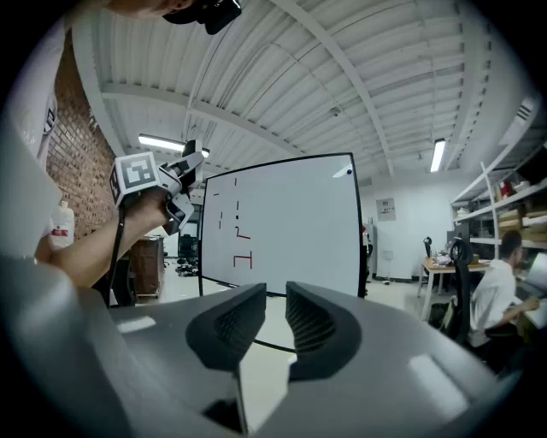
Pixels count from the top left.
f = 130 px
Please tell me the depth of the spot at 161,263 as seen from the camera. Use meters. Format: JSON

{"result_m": 2.164}

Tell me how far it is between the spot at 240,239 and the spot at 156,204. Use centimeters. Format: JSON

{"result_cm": 71.1}

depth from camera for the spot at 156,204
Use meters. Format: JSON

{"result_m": 0.190}

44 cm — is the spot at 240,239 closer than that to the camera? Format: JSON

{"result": false}

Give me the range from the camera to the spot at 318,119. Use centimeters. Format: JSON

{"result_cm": 165.2}

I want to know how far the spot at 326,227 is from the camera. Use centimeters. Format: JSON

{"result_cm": 70.0}

